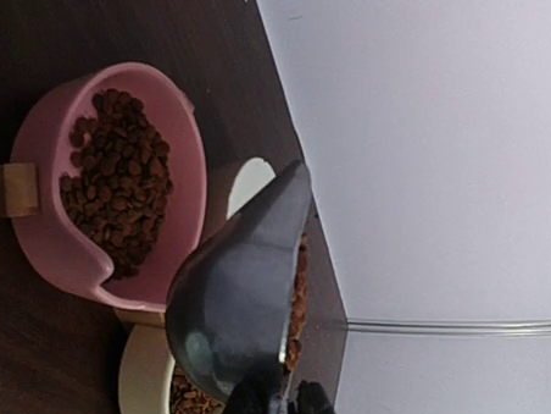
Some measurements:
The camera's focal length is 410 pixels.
**Camera-to-surface at (293, 200) range in inches?**
4.8

**is the camera less than 27 inches away from the surface at (423, 348)**
no

**Which object has the greater depth, the surface at (322, 208) or the surface at (246, 144)?**
surface at (322, 208)

**From the camera, how far is the surface at (127, 380) in inches?**
9.1

**Quick one: depth of the surface at (545, 309) in inches?**
36.3

